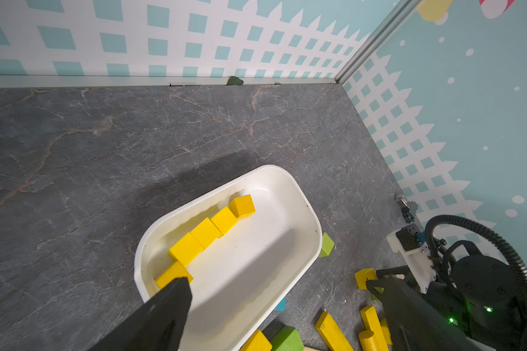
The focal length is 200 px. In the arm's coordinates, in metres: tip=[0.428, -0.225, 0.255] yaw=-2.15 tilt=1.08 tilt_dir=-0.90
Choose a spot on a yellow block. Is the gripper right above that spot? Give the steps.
Yellow block: pixel (256, 347)
Going straight down, the gripper lands at: (196, 296)
Offset right in the picture: about 0.082 m
Offset up in the picture: about -0.054 m
Picture right, in the arm's axes = (cos(yaw), sin(yaw)) = (cos(-2.15), sin(-2.15)) = (-0.547, -0.837)
Picture up, in the arm's axes = (-sin(yaw), cos(yaw)) = (0.837, -0.547)
Move = offset right * picture right + offset up * picture up = 0.082 * (-0.547, -0.837) + (-0.054) * (0.837, -0.547) = (-0.090, -0.039) m
Goal = tip + move = (0.428, -0.225) + (-0.090, -0.039) = (0.338, -0.264) m
Distance to move = sqrt((-0.090)^2 + (-0.039)^2) = 0.098 m
Lined up (within 0.02 m)? 0.098 >= 0.02, so no
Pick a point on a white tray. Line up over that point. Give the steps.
White tray: pixel (255, 263)
Going straight down, the gripper lands at: (196, 296)
Offset right in the picture: about 0.081 m
Offset up in the picture: about 0.044 m
Picture right, in the arm's axes = (cos(yaw), sin(yaw)) = (cos(-2.15), sin(-2.15)) = (-0.547, -0.837)
Picture up, in the arm's axes = (-sin(yaw), cos(yaw)) = (0.837, -0.547)
Move = offset right * picture right + offset up * picture up = 0.081 * (-0.547, -0.837) + 0.044 * (0.837, -0.547) = (-0.007, -0.092) m
Goal = tip + move = (0.428, -0.225) + (-0.007, -0.092) = (0.421, -0.317) m
Distance to move = sqrt((-0.007)^2 + (-0.092)^2) = 0.092 m
Already lined up (within 0.02 m)? 0.092 >= 0.02, so no
